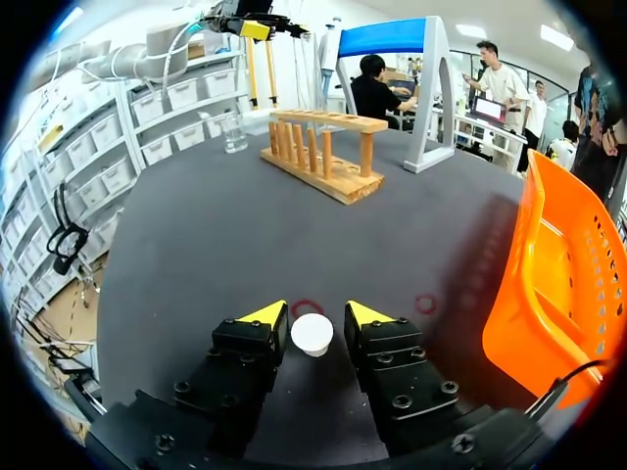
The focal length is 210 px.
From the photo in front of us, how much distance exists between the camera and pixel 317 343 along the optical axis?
9.1 centimetres

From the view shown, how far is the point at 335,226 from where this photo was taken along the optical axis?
199 millimetres

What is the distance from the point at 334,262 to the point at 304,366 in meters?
0.085

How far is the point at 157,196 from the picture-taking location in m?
0.312

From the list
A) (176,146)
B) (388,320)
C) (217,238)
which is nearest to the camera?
(388,320)

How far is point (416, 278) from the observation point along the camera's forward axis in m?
0.143

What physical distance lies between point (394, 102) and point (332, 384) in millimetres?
1759

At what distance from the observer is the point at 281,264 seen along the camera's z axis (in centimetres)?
16.7

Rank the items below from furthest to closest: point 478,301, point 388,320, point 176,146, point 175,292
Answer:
point 176,146, point 175,292, point 478,301, point 388,320

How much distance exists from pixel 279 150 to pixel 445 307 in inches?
12.42

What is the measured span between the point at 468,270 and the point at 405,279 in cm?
6.2

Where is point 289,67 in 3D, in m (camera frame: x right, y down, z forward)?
(-0.356, -2.053, 2.021)

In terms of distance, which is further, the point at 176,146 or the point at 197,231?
the point at 176,146

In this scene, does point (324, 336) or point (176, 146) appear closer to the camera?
point (324, 336)

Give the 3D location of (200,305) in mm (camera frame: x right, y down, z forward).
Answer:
(-93, 61, 138)

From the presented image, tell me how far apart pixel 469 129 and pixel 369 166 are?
6.321 feet

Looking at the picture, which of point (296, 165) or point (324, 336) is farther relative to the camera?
point (296, 165)

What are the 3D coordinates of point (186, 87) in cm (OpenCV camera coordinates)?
(-109.7, -118.4, 116.7)

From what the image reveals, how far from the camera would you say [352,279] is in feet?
0.492

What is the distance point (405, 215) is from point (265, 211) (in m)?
0.152

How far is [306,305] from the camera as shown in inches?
5.38

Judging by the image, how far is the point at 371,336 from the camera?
0.070 m

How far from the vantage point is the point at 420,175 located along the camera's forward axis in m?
0.273
